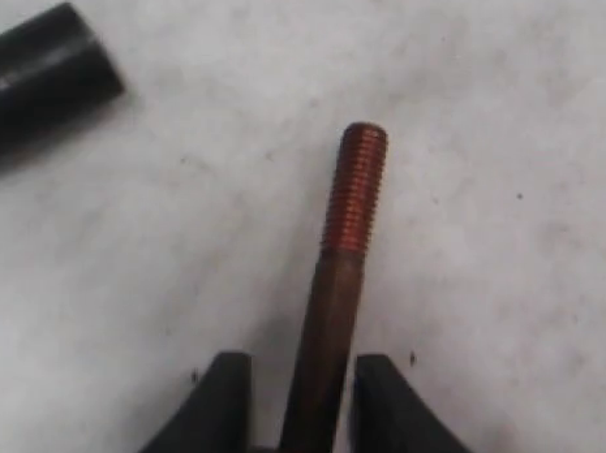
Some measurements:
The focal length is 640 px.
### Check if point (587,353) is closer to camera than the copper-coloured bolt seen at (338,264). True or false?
False.

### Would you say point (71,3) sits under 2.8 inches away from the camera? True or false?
False.

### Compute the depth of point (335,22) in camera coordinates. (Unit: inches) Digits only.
5.3

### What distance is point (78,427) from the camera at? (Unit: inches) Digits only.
5.1

